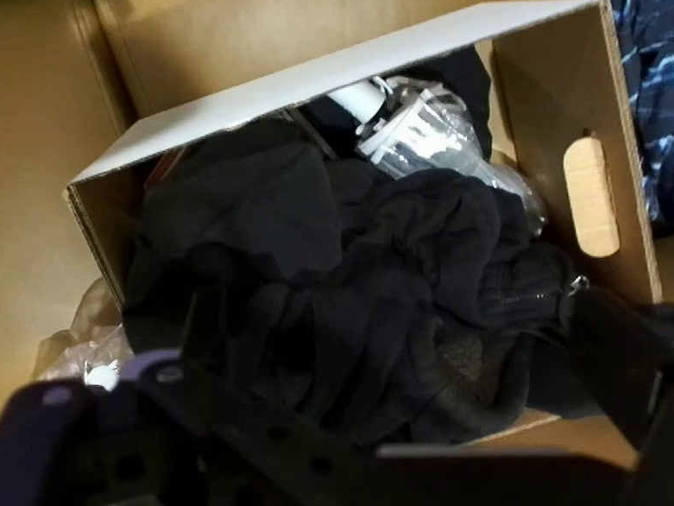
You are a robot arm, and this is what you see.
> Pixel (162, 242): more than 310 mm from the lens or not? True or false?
true
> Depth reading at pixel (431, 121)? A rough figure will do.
611 mm
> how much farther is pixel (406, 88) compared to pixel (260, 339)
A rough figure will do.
138 mm
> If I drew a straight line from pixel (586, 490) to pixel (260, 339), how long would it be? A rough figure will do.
404 mm
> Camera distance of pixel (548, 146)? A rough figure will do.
618 mm
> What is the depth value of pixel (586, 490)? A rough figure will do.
92 mm
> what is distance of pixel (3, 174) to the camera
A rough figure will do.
662 mm
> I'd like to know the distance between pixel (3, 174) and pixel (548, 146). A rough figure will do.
564 mm
